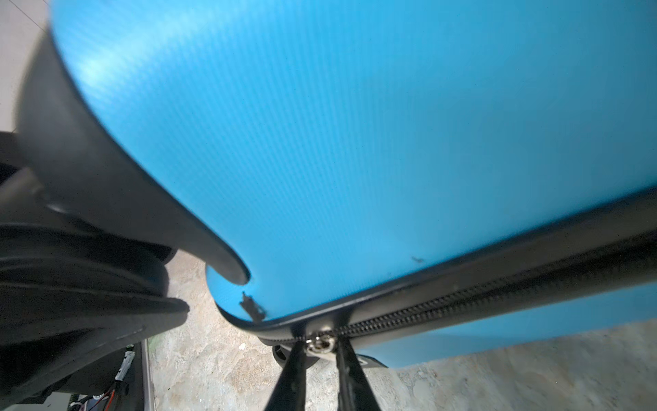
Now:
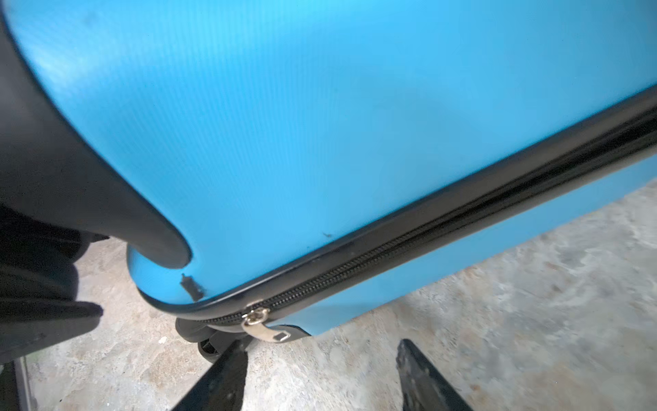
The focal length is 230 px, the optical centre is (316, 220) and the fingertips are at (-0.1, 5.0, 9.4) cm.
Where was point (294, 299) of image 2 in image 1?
[367, 331]
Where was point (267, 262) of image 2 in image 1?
[335, 289]
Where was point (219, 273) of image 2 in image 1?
[280, 296]
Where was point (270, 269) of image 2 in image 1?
[338, 296]
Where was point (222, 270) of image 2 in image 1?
[283, 293]
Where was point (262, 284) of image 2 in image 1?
[330, 312]
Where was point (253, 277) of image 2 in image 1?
[317, 303]
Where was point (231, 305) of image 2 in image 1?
[294, 329]
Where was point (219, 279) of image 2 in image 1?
[281, 303]
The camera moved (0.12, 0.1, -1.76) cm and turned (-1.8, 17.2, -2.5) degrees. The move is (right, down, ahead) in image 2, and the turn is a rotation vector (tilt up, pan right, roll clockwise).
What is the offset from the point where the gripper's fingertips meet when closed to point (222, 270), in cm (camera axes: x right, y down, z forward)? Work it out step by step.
Match in image 1: (283, 293)
Lens distortion: small
With the camera's turn undone = (283, 293) rotated by (1.8, -17.2, 2.5) degrees = (204, 288)
Parallax in x = 204 − 222 = -18 px
Pixels from centre = 204 − 316 = -112 px
Depth = (focal length × move right − pixels from centre × move ahead) / parallax = (230 × 0.12 − (-112) × (-1.76)) / (-18) = (27.6 − 197.12) / (-18) = -169.52 / (-18) = 9.4 cm
Right of the camera = (x − centre x) × depth / focal length = (222 − 316) × 9.4 / 230 = -3.8 cm
Down from the camera = (y − centre y) × depth / focal length = (270 − 220) × 9.4 / 230 = 2.0 cm
From the fingertips = (right, down, depth) − fingertips = (-3.8, 2.0, 9.4) − (-0.1, 5.0, 9.4) = (-3.7, -3.0, 0.0) cm
Would closing now pinch that exact spot? no
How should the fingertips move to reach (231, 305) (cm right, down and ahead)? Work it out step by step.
Match in image 1: (294, 329)
Lens distortion: small
With the camera's turn undone = (294, 329) rotated by (1.8, -17.2, 2.5) degrees = (216, 326)
Parallax in y = 326 − 305 = 21 px
Pixels from centre = 326 − 220 = 106 px
Depth = (focal length × move down − pixels from centre × move ahead) / parallax = (230 × 0.1 − 106 × (-1.76)) / 21 = (23 − (-186.56)) / 21 = 209.56 / 21 = 10.0 cm
Right of the camera ≈ -3.7 cm
Down from the camera ≈ 3.4 cm
From the fingertips = (right, down, depth) − fingertips = (-3.7, 3.4, 10.0) − (-0.1, 5.0, 9.4) = (-3.6, -1.6, 0.6) cm
Would closing now pinch that exact spot? maybe
